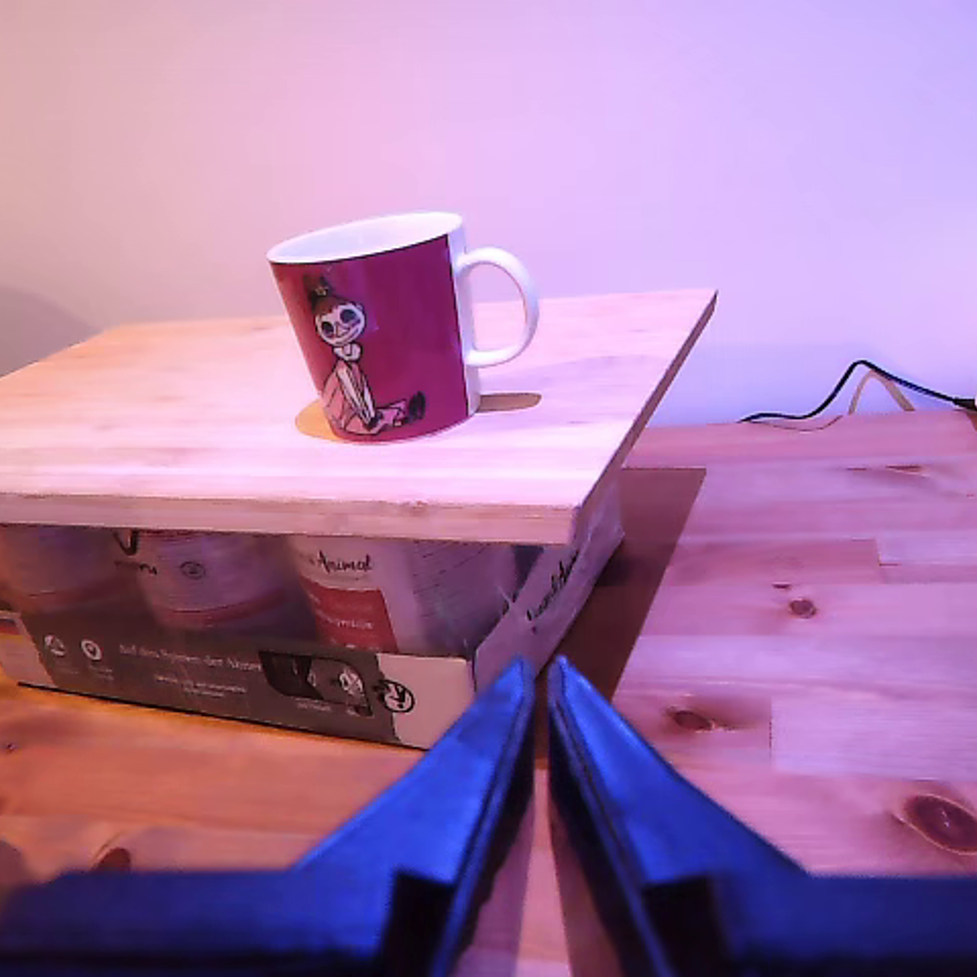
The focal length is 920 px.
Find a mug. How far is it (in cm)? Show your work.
Location: (373, 290)
Edge pixels: (305, 354), (531, 279)
Span in pixels = sqrt((531 - 305)**2 + (354 - 279)**2) = 238 px
True span ~ 10.1 cm
Distance from the camera = focal length * true span / span in pixels = 920 * 10.1 / 238 = 39.0 cm
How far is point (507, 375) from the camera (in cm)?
46.5
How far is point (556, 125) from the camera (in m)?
0.645
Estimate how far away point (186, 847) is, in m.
0.398
